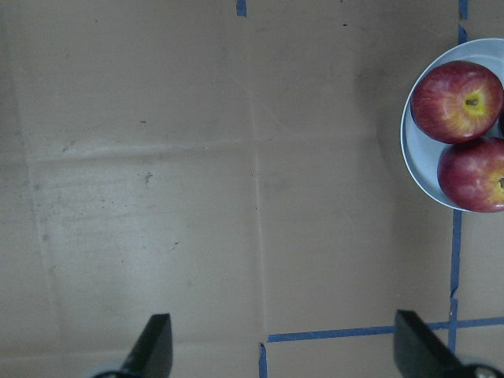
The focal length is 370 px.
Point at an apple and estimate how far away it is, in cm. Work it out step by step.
Location: (457, 100)
Endpoints: (426, 74), (488, 128)
Span in pixels = √((488 - 426)² + (128 - 74)²) = 82 px
True span ≈ 7.7 cm
Distance from the camera = focal length × true span / span in pixels = 370 × 7.7 / 82 = 34.7 cm
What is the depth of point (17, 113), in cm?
39.3
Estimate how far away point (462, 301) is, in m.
0.449
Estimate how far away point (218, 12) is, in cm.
38.0
